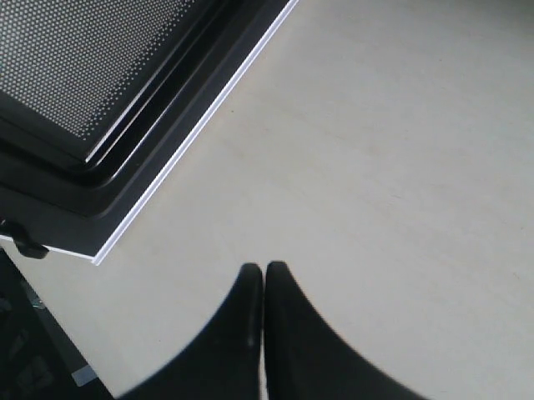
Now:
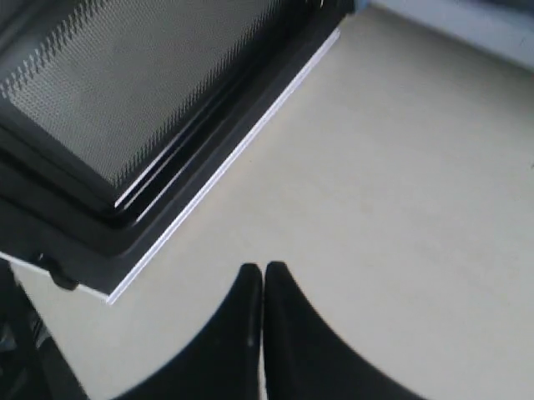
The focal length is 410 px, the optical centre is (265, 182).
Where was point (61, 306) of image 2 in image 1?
[46, 267]
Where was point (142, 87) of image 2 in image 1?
[99, 19]
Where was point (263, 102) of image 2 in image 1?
[250, 35]
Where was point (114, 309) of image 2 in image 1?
[101, 270]
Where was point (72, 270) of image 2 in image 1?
[40, 235]
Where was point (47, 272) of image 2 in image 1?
[11, 238]
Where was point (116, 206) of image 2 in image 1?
[87, 161]
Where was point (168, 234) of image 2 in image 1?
[153, 189]
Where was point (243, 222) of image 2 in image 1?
[233, 173]
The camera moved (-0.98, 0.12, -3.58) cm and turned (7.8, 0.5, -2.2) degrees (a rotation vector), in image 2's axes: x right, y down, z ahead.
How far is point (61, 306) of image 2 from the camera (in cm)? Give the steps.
Match in image 1: (46, 267)
Lens distortion: small
With the camera's turn undone = (46, 267) rotated by (-7.8, -0.5, 2.2) degrees = (29, 319)
Disparity in x = 29 − 61 = -32 px
Pixels from centre = 29 − 265 = -236 px
Depth = (focal length × move right − pixels from centre × move ahead) ÷ disparity = (410 × (-0.98) − (-236) × (-3.58)) ÷ (-32) = (-401.8 − 844.88) ÷ (-32) = -1246.68 ÷ (-32) = 39.0 cm
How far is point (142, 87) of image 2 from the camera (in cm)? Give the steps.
Match in image 1: (99, 19)
Lens distortion: small
With the camera's turn undone = (99, 19) rotated by (-7.8, -0.5, 2.2) degrees = (107, 74)
Disparity in x = 107 − 142 = -35 px
Pixels from centre = 107 − 265 = -158 px
Depth = (focal length × move right − pixels from centre × move ahead) ÷ disparity = (410 × (-0.98) − (-158) × (-3.58)) ÷ (-35) = (-401.8 − 565.64) ÷ (-35) = -967.44 ÷ (-35) = 27.6 cm
